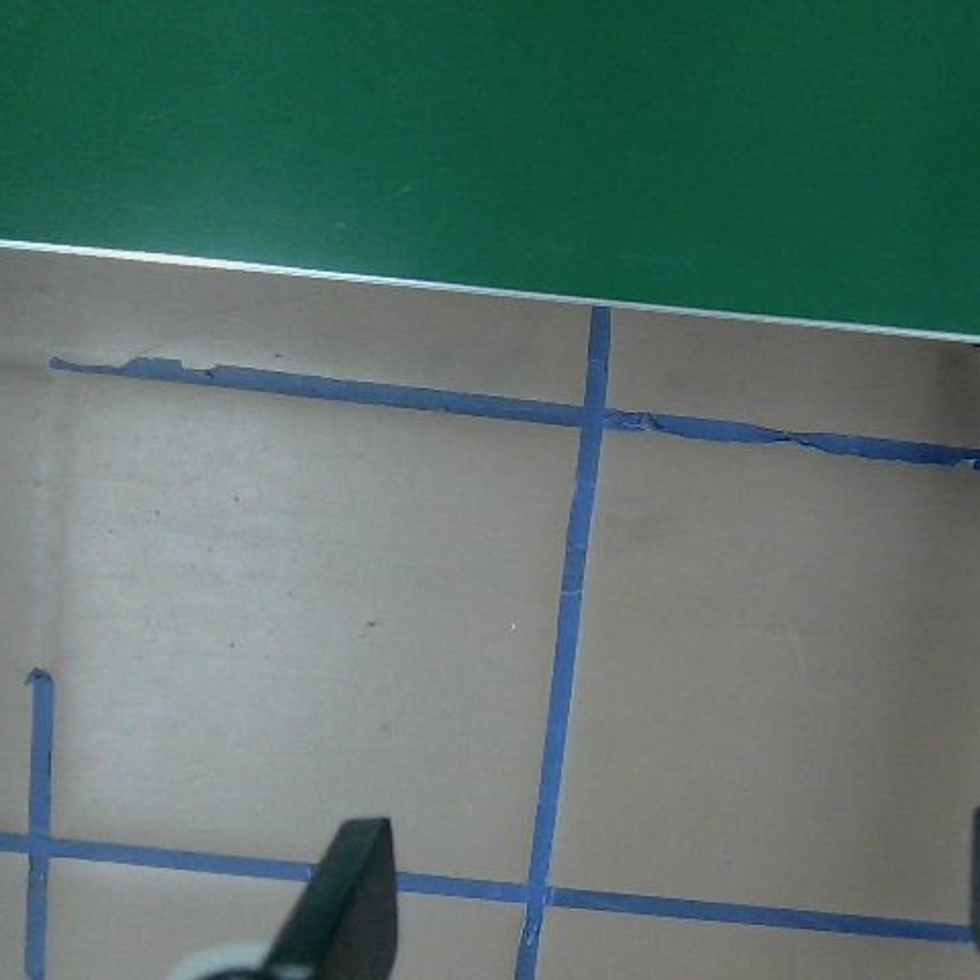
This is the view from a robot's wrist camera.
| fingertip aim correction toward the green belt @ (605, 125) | left by 1.3 cm, up by 17.6 cm |
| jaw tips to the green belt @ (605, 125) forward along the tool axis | 21.0 cm |
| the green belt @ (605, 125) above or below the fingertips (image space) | above |
